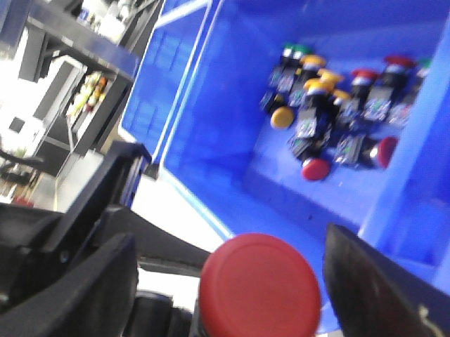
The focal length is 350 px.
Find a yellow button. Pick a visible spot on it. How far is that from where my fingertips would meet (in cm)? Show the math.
Where the fingertips would meet: pixel (231, 255), depth: about 11.7 cm
Yellow button: pixel (282, 119), depth: about 56.4 cm
Ahead = object depth - fingertip depth = 56.4 - 11.7 = 44.7 cm
Right of the fingertips: about 9.4 cm
Down from the fingertips: about -9.9 cm
Distance = sqrt(ahead^2 + right^2 + down^2) = sqrt(44.7^2 + 9.4^2 + (-9.9)^2) = 46.7 cm
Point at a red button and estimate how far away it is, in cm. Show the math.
Pixel: (258, 291)
Edges: (200, 285), (318, 285)
Apparent size = 318 - 200 = 118 px
Actual size: about 3.6 cm
Depth = focal length * actual size / apparent size = 350 * 3.6 / 118 = 10.7 cm
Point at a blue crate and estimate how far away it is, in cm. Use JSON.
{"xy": [232, 165], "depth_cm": 63.4}
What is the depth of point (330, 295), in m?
0.11
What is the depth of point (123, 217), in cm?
16.3
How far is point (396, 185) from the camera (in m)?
0.21
